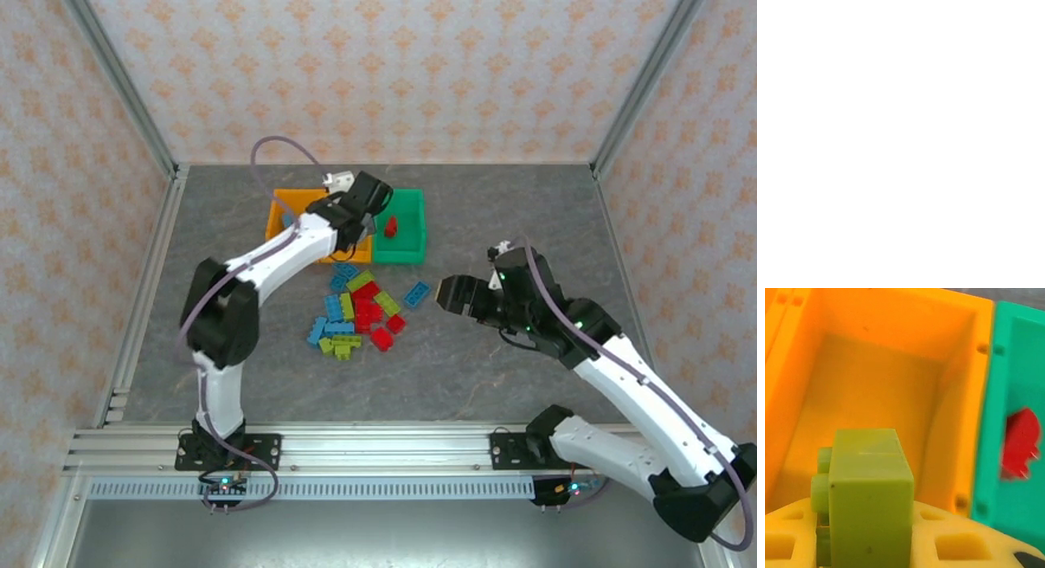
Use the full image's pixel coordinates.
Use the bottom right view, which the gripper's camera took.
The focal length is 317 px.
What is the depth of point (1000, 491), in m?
0.23
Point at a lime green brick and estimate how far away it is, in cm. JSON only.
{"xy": [864, 488], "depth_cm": 6.5}
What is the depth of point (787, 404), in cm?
20.1
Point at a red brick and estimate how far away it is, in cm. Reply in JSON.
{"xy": [1019, 442], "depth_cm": 21.0}
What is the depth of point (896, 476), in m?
0.07
